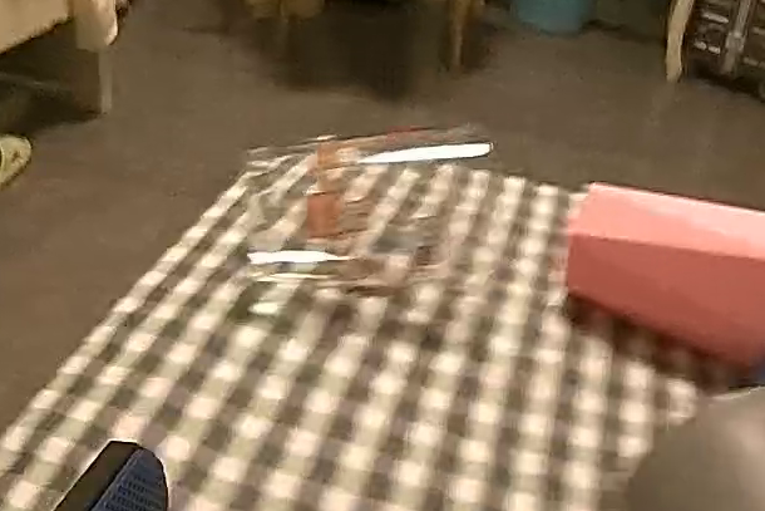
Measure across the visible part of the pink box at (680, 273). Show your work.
Real size ~ 5.9 cm
Edges: (669, 337), (693, 198)
Size in pixels = sqrt((693 - 669)**2 + (337 - 198)**2) = 141 px
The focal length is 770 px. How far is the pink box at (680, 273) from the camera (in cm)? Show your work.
Distance = focal length * real size / size in pixels = 770 * 5.9 / 141 = 32.2 cm
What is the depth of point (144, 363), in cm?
26.0
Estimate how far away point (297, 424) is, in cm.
25.4
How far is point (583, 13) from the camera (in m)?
2.501
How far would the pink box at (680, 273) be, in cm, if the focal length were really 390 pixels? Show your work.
Distance = focal length * real size / size in pixels = 390 * 5.9 / 141 = 16.3 cm
